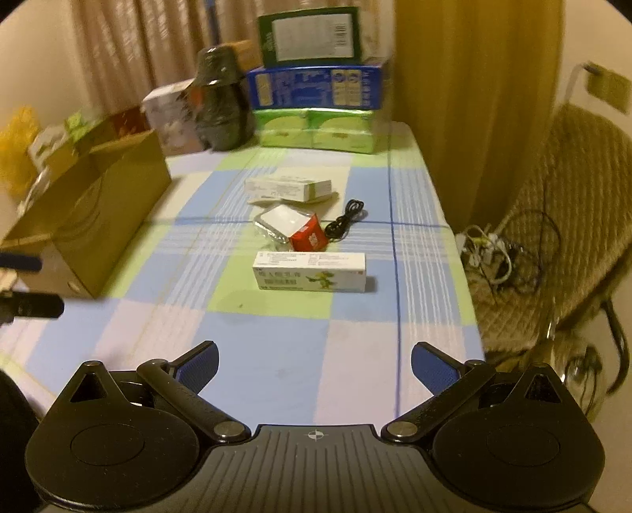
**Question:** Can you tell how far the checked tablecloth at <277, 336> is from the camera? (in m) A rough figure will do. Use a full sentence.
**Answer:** Relative to the camera, the checked tablecloth at <277, 336> sits at a depth of 0.31 m.

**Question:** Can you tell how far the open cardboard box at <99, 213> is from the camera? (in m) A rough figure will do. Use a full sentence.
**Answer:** Relative to the camera, the open cardboard box at <99, 213> sits at a depth of 0.36 m.

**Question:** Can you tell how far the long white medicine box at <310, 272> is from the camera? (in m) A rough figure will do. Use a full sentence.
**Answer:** Relative to the camera, the long white medicine box at <310, 272> sits at a depth of 0.33 m.

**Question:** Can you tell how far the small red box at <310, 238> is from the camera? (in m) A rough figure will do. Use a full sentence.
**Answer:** Relative to the camera, the small red box at <310, 238> sits at a depth of 0.37 m.

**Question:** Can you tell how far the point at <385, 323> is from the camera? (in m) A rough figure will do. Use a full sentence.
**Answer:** Relative to the camera, the point at <385, 323> sits at a depth of 0.31 m.

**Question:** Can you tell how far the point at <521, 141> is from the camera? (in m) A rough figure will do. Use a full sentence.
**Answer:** Relative to the camera, the point at <521, 141> sits at a depth of 0.66 m.

